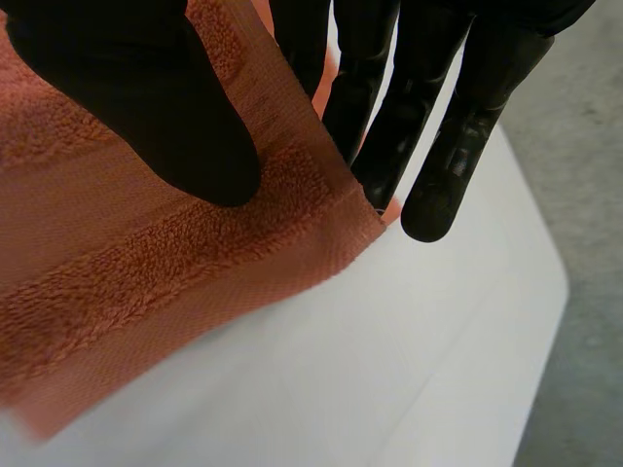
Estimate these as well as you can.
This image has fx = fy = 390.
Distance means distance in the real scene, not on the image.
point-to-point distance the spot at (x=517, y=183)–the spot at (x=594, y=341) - 12 inches.
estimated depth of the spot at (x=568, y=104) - 21 inches.
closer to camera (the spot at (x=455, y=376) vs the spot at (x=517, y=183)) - The spot at (x=455, y=376).
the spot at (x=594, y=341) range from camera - 24 inches.
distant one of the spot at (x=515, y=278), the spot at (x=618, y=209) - The spot at (x=618, y=209).
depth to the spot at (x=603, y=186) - 21 inches.
